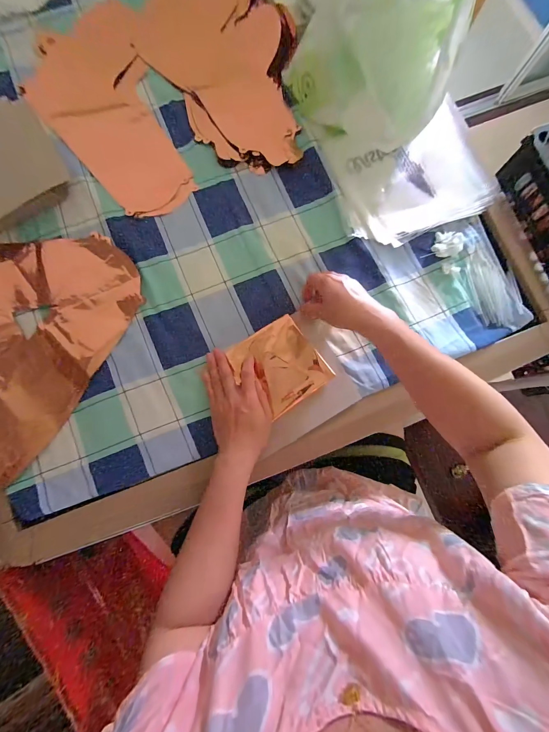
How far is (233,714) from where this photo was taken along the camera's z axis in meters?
0.20

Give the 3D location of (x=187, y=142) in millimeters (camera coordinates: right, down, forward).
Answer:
(-147, -378, 486)

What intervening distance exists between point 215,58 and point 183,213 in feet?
1.04

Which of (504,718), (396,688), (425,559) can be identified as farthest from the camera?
(425,559)

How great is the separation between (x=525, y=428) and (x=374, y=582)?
22.4 centimetres

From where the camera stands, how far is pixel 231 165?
48.2 cm

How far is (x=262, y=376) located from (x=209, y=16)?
68.9 centimetres

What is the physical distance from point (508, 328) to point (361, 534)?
39.4 cm

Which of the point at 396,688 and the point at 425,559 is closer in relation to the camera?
the point at 396,688

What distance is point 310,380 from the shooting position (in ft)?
1.39

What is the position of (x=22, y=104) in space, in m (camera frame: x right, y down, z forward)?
(-0.444, -0.461, 0.507)

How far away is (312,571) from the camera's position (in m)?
0.31

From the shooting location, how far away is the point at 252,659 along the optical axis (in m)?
0.24

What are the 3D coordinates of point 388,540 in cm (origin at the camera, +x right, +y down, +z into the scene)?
(12.2, 18.6, 30.7)

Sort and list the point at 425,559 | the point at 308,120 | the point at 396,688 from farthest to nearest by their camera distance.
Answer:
the point at 308,120 → the point at 425,559 → the point at 396,688

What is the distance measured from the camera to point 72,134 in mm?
492

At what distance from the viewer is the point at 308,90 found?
18.07 inches

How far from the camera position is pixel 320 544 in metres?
0.35

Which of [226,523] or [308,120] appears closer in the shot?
[226,523]

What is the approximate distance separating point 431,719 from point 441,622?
5.7 centimetres

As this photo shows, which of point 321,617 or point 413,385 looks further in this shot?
point 413,385

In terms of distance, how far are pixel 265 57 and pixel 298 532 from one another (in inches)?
31.03

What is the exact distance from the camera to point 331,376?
1.397 ft
